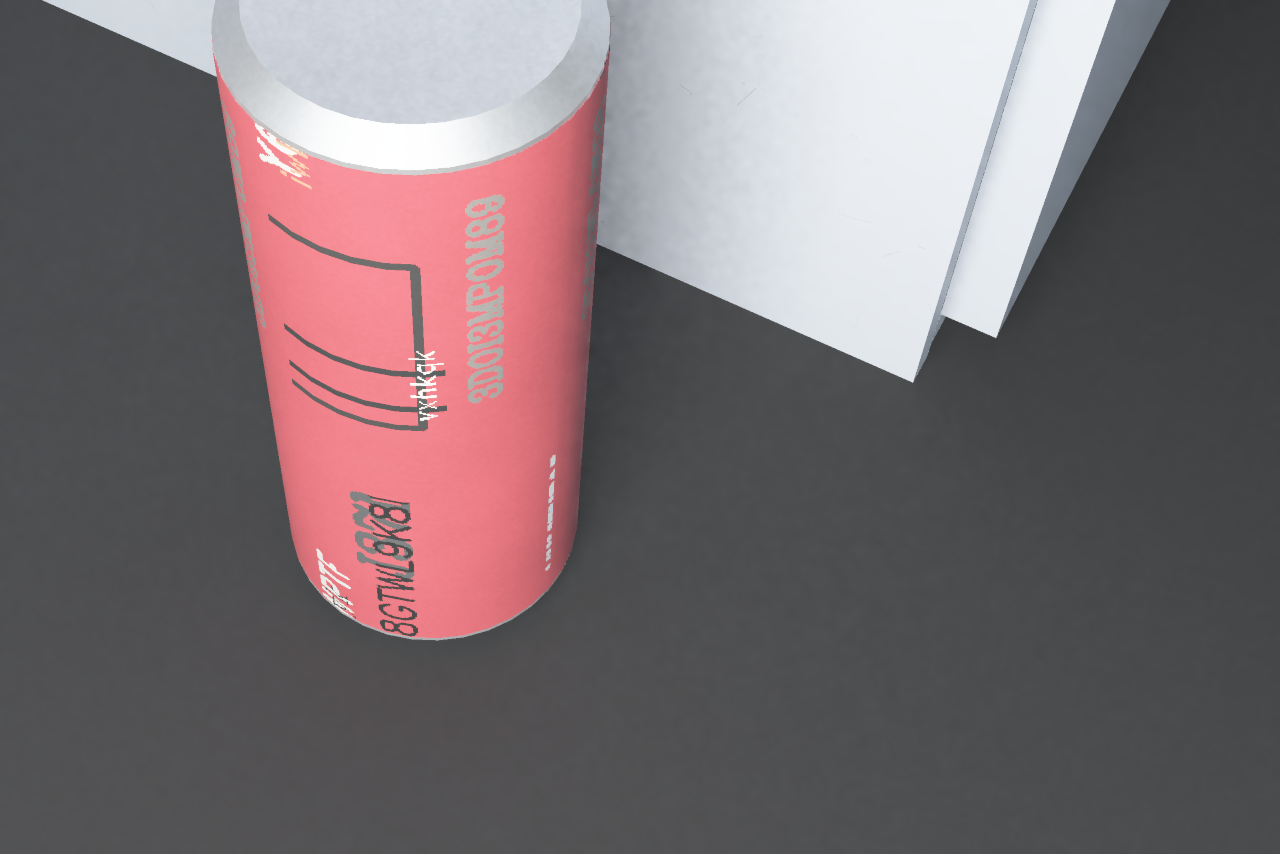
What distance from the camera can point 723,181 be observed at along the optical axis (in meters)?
0.377

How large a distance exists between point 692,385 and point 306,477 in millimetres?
97

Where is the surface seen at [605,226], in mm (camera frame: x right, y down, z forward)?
(-7, -41, 405)

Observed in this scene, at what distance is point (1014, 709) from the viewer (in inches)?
14.02

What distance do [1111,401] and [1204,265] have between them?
0.044 metres

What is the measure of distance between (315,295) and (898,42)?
114mm

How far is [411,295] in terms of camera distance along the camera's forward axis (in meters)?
0.269

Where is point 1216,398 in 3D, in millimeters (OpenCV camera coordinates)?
(117, -6, 399)

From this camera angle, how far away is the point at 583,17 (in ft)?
0.853

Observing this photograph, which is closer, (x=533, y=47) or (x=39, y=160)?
(x=533, y=47)

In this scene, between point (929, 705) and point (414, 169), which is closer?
point (414, 169)

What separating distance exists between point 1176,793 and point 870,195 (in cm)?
12.0

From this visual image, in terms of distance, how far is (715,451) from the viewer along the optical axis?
1.259ft

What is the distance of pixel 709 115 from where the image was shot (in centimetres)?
36.5

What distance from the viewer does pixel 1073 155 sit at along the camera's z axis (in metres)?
0.376

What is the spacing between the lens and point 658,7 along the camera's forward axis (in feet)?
1.149

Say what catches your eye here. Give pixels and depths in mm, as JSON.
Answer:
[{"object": "can", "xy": [422, 287], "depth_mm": 268}]

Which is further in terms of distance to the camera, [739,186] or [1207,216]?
[1207,216]
